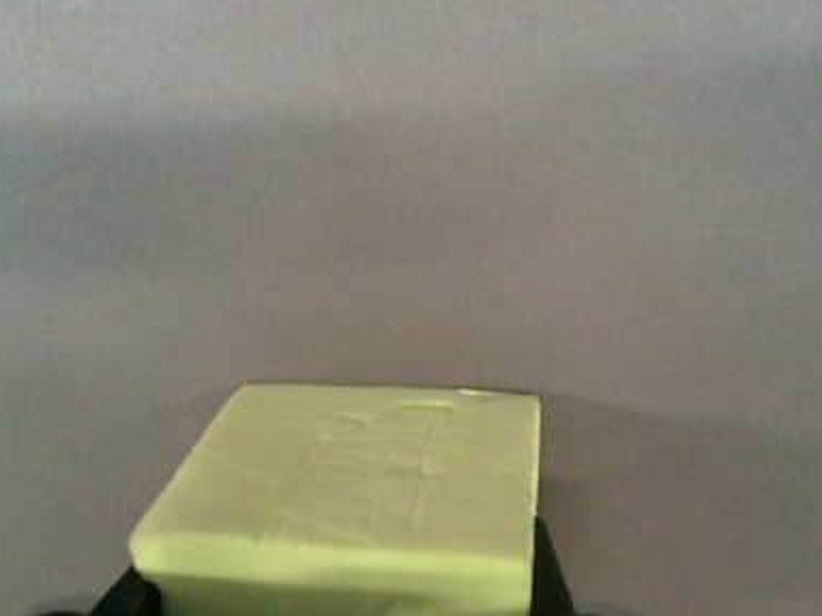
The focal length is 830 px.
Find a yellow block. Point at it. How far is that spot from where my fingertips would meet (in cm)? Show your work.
Where the fingertips would meet: pixel (355, 581), depth ≈ 16.4 cm
Yellow block: pixel (338, 546), depth ≈ 12.1 cm
Forward = object depth - fingertip depth = 12.1 - 16.4 = -4.3 cm
Right of the fingertips ≈ 0.0 cm
Down from the fingertips ≈ -2.1 cm
Total distance = √(forward² + right² + down²) = √((-4.3)² + 0.0² + (-2.1)²) = 4.8 cm
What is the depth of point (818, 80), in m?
0.146
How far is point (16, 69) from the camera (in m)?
0.161
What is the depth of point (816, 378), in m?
0.161
